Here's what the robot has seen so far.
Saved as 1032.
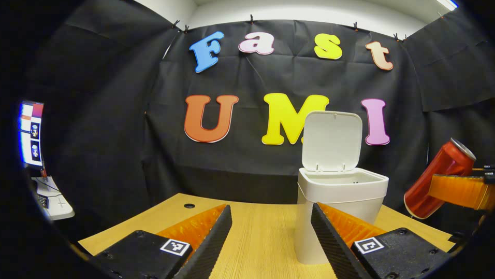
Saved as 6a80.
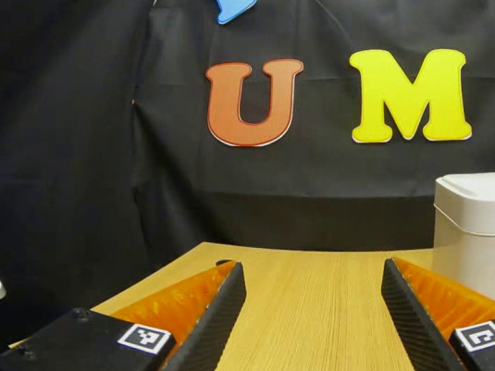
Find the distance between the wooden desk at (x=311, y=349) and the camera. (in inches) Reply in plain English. Close to 14.7 in.
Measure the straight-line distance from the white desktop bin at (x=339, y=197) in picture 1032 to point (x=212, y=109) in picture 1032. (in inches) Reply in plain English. Roughly 29.8 in in a straight line.
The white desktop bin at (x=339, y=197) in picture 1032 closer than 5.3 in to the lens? No.
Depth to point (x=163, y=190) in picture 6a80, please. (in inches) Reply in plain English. Approximately 36.8 in.
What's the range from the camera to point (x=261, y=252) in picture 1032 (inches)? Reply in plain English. Looks like 14.5 in.
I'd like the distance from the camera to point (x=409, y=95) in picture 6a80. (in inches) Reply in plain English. Roughly 26.8 in.
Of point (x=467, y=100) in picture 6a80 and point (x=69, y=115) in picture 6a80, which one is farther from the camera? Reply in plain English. Probably point (x=69, y=115) in picture 6a80.
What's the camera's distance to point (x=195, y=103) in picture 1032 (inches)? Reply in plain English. Its depth is about 33.9 in.
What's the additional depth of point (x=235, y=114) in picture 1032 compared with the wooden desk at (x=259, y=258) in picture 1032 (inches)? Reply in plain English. Roughly 19.7 in.
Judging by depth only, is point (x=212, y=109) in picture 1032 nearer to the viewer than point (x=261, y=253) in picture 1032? No.
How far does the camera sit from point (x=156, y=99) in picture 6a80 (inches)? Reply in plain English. Point (x=156, y=99) in picture 6a80 sits about 34.9 in away.
